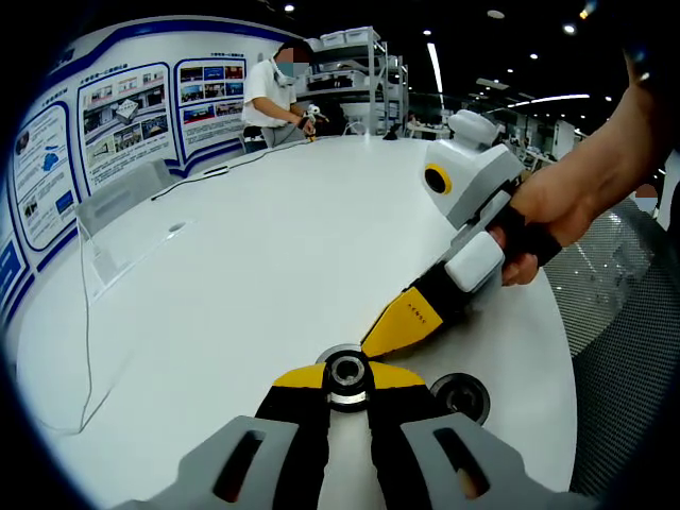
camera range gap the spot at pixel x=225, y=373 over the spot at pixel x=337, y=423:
2.4 cm
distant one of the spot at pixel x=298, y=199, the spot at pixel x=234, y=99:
the spot at pixel x=234, y=99
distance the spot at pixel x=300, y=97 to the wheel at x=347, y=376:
275.0 cm
